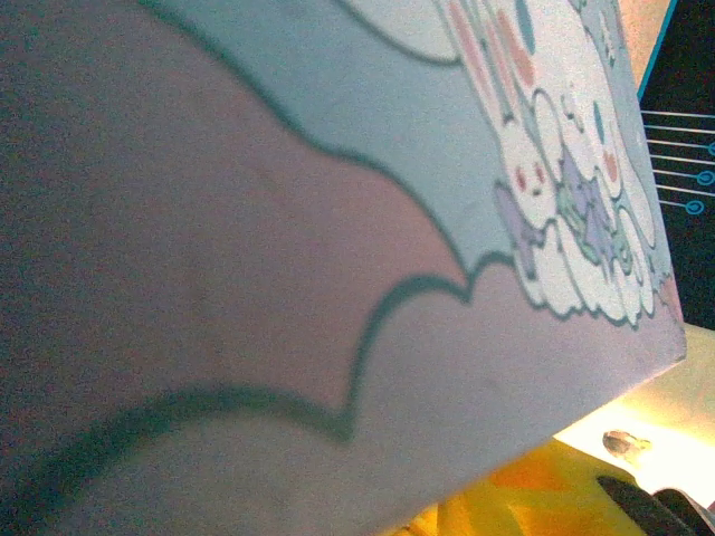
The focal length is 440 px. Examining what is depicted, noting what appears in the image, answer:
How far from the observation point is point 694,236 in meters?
0.518

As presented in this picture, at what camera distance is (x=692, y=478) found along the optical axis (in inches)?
13.19

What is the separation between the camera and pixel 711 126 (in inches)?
20.48

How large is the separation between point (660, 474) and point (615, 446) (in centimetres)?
3.5

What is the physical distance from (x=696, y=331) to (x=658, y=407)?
0.089 meters

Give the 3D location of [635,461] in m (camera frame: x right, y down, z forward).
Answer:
(0.235, 0.164, 0.363)

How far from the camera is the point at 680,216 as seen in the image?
529 mm

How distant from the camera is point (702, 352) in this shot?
359 millimetres

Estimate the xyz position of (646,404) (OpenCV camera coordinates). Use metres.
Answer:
(0.233, 0.111, 0.348)

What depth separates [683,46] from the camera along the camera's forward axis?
0.547 meters

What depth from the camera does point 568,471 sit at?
0.200 feet

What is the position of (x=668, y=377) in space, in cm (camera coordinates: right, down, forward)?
(25.4, 9.0, 35.1)

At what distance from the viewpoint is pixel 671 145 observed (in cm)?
54.3

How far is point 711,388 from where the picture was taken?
0.336 m
